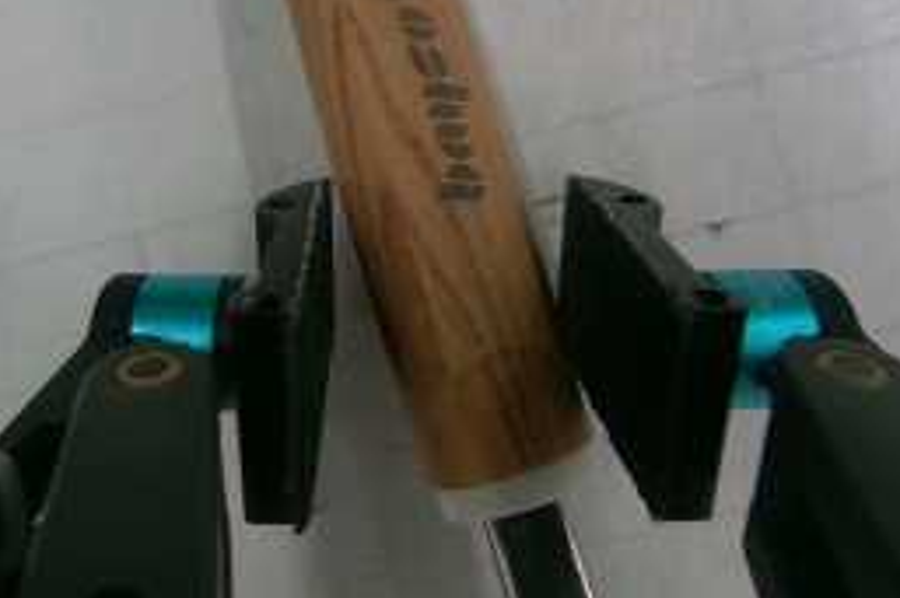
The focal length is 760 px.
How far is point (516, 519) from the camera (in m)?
0.082
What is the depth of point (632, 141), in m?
0.108
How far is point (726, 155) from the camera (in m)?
0.107
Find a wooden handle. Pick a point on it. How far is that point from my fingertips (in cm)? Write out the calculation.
Where the fingertips would meet: pixel (430, 257), depth ≈ 11.2 cm
Wooden handle: pixel (435, 208), depth ≈ 9.0 cm
Forward = object depth − fingertip depth = 9.0 − 11.2 = -2.2 cm
Right of the fingertips ≈ -0.1 cm
Down from the fingertips ≈ -0.7 cm
Distance = √(forward² + right² + down²) = √((-2.2)² + (-0.1)² + (-0.7)²) = 2.3 cm
